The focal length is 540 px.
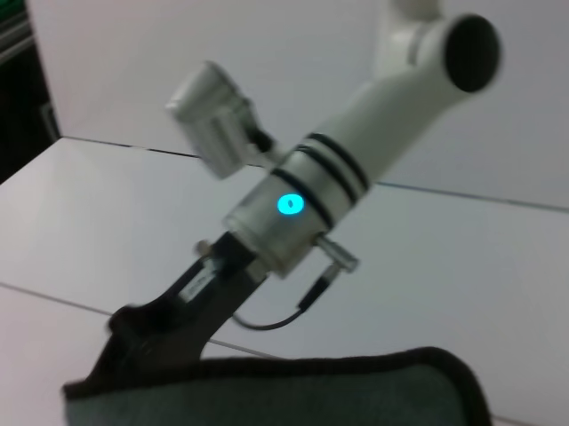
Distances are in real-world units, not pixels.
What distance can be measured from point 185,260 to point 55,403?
0.250 m

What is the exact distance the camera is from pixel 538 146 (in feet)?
2.504

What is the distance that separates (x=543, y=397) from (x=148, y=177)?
679mm

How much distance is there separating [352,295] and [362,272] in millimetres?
45

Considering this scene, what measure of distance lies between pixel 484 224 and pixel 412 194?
0.389 ft

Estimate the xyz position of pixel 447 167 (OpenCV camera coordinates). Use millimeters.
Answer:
(255, -73, 821)

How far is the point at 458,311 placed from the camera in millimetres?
679

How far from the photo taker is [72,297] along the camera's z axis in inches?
29.04

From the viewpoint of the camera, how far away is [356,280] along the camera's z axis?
28.74 inches

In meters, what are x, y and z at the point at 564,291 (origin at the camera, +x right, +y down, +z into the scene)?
(0.361, 0.097, 0.693)

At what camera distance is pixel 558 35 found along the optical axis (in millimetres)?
684

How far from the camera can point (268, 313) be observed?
699 millimetres

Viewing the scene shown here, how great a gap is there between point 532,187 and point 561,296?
180mm

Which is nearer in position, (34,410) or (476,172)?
(34,410)

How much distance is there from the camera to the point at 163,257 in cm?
79.0

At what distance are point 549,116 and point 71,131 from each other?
83.7 cm

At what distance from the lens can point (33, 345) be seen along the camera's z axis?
0.678 metres

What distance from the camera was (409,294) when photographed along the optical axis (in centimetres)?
70.7

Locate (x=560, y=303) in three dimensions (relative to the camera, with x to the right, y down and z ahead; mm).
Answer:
(349, 110, 678)

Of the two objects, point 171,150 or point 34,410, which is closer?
point 34,410
